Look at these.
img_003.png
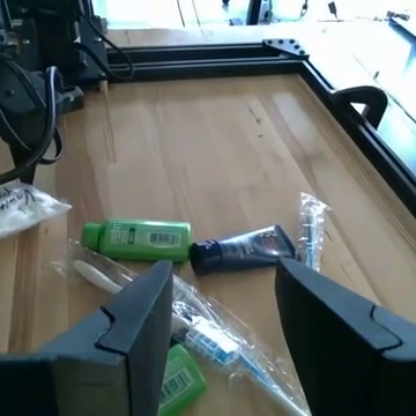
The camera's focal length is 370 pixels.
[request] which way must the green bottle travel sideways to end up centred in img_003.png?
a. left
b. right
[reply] b
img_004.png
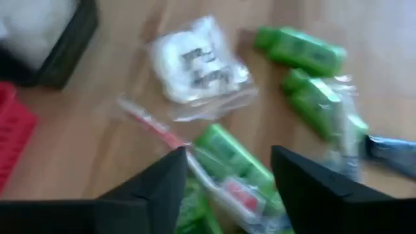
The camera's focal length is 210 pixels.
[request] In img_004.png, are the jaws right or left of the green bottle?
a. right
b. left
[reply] b
